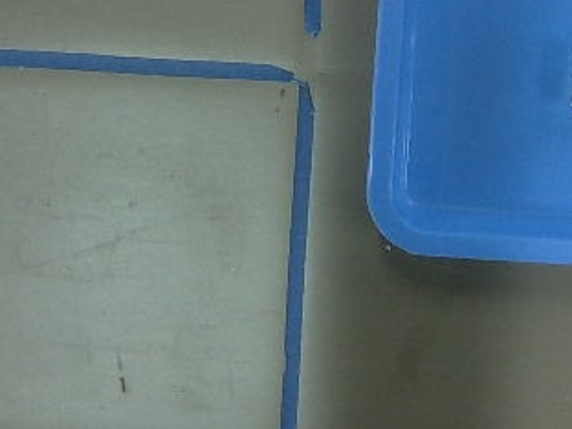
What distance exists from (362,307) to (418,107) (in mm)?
125

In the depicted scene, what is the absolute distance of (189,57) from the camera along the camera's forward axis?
49.8 centimetres

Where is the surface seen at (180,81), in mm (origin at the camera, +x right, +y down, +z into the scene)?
(-62, -78, 500)

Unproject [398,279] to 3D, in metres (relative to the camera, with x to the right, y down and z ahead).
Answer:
(0.068, 0.039, 0.515)

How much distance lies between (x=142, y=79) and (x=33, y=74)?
63 millimetres

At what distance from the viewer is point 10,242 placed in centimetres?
52.1

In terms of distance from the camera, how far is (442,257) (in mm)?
479

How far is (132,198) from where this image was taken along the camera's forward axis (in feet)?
1.68

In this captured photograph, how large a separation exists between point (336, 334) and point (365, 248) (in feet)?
0.18

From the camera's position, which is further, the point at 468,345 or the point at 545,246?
the point at 468,345

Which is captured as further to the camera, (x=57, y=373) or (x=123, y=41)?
(x=57, y=373)

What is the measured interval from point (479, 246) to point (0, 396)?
30.1 cm

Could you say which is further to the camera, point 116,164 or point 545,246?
point 116,164

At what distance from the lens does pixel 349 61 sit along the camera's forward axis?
49.4 centimetres

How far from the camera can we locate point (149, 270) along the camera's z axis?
52.0 cm

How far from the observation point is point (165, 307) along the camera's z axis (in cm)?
52.4

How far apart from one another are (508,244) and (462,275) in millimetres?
46

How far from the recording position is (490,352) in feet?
1.71

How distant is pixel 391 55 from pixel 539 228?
133 mm

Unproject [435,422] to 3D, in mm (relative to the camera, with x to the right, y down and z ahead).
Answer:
(92, 127, 529)

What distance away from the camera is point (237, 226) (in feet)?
1.69
